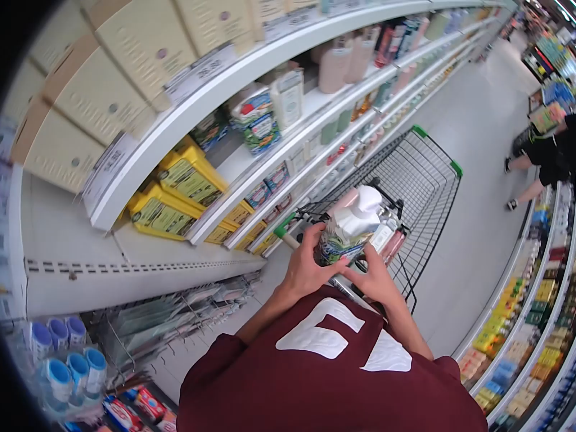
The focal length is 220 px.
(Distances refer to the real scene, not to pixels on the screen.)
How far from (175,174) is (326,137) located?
616 mm

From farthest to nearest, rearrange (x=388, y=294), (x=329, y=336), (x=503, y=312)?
(x=503, y=312) > (x=388, y=294) > (x=329, y=336)

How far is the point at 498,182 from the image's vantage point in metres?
1.58

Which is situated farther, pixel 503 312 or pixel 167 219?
pixel 503 312

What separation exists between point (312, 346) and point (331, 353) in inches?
1.08

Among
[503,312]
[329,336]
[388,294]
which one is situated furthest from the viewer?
[503,312]

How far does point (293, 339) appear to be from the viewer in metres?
0.27

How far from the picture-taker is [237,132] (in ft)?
1.73

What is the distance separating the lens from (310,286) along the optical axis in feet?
1.25

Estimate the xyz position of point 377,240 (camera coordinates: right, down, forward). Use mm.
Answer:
(402, 110, 935)

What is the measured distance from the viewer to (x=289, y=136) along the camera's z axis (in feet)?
1.82

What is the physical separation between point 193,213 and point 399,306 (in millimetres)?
480

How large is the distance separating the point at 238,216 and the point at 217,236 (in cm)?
9.9

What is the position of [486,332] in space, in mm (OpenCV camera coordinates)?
(1549, 959, 1032)

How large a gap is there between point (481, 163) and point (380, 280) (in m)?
2.40

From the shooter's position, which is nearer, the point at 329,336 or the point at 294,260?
the point at 329,336

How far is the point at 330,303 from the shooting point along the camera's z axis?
0.37 m

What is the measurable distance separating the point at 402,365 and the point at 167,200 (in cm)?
47.2

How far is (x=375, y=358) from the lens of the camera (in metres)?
0.24

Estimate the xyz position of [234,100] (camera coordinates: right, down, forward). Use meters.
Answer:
(-0.107, -0.216, 0.368)

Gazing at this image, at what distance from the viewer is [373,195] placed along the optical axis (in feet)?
1.02

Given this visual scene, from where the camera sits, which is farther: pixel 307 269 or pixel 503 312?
pixel 503 312

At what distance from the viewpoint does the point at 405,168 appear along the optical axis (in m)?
1.11
